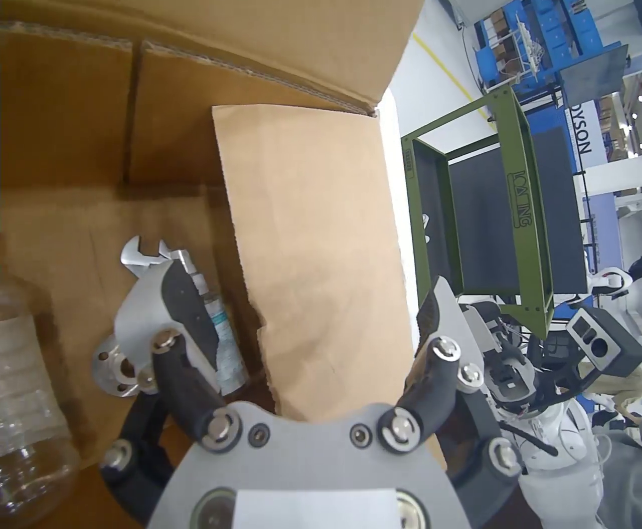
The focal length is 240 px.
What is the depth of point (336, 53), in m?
0.137
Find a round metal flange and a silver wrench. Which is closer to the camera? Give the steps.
Round metal flange: at (108, 368), depth ~ 17.8 cm
Silver wrench: at (132, 256), depth ~ 19.8 cm
Comparison: 17.8 < 19.8
Closer: round metal flange
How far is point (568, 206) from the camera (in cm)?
96.4
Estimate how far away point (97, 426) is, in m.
0.176
